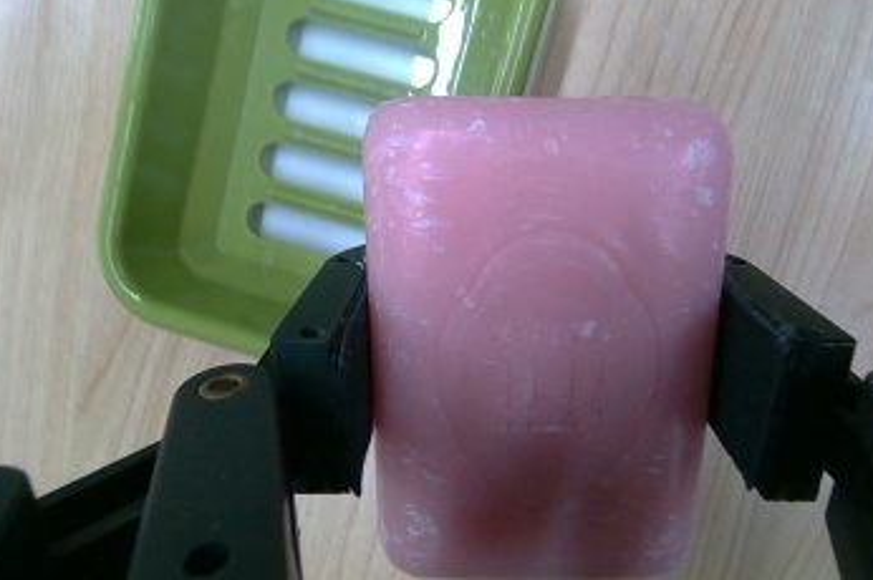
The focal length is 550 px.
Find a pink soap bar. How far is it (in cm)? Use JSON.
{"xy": [546, 200], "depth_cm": 6.6}
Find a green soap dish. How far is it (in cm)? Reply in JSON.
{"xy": [273, 54], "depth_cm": 14.8}
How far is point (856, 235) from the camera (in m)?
0.151
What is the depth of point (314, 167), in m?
0.153
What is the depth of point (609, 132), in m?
0.066
